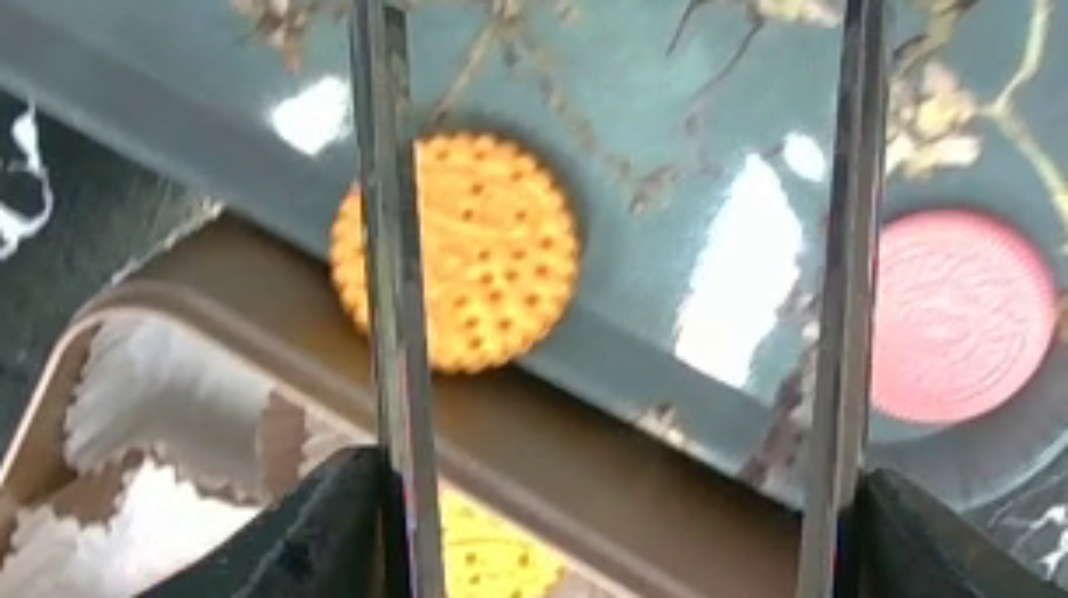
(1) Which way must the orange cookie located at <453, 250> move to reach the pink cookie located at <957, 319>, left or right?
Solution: Right.
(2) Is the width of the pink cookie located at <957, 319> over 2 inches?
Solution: No.
